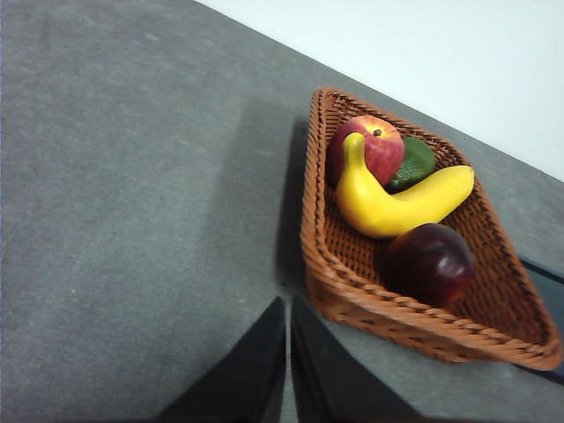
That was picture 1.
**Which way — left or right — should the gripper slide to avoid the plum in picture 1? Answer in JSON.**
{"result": "left"}

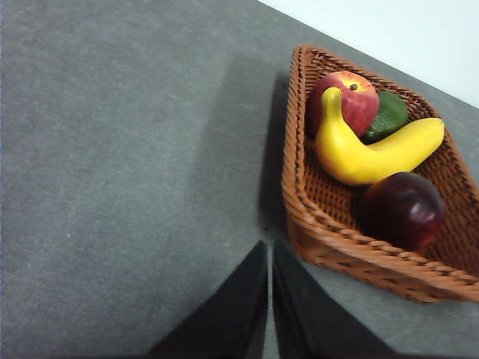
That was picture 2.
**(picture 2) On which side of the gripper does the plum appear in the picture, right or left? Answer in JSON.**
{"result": "right"}

